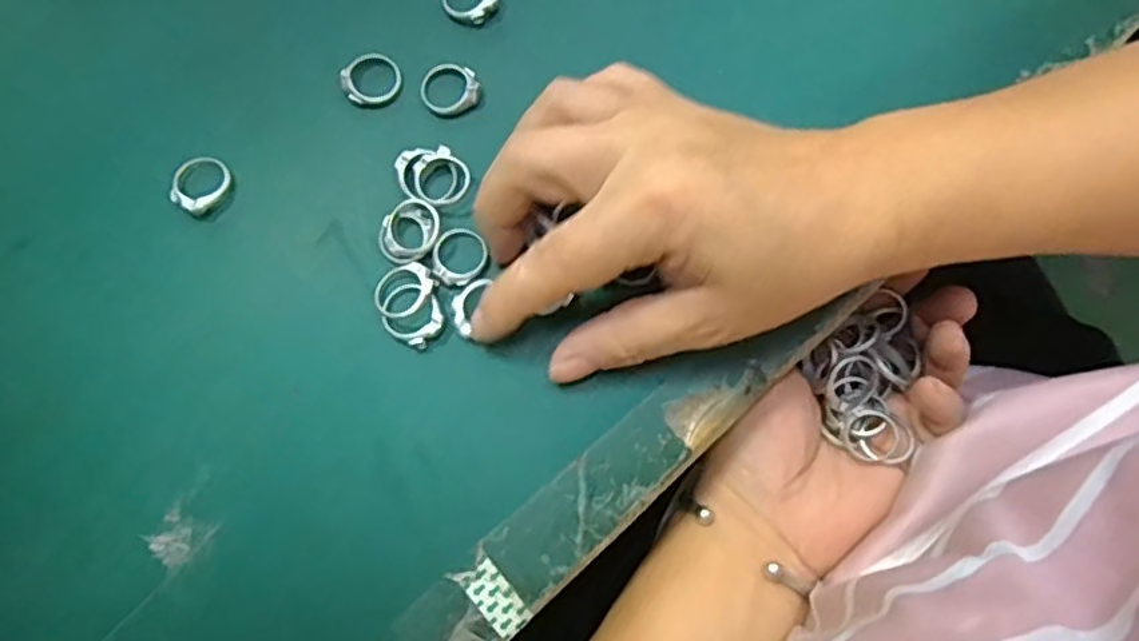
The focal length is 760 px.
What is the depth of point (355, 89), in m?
0.279
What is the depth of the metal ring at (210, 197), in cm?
27.4
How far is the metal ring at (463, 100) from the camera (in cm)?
28.1
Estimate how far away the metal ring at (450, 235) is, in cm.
27.0
